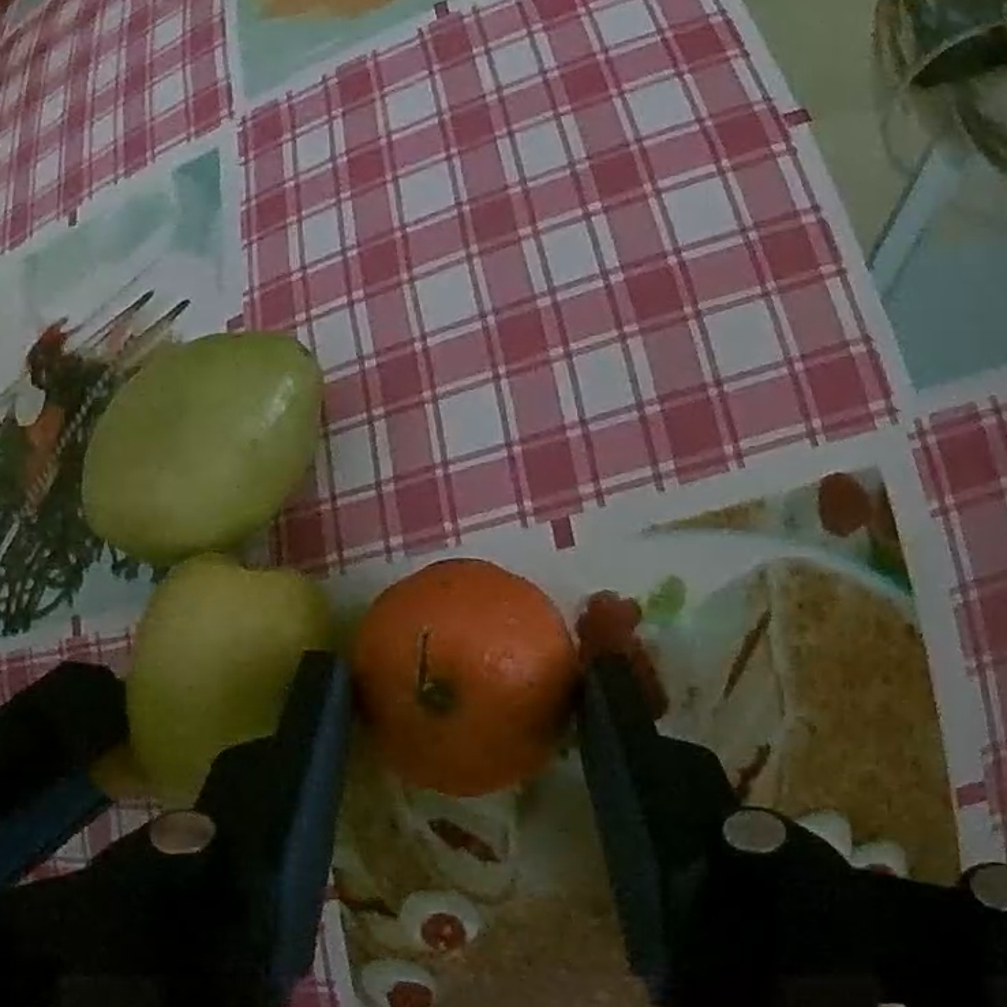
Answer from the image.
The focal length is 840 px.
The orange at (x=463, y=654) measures 3.2 cm across.
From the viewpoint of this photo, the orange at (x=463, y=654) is 11.0 cm away.
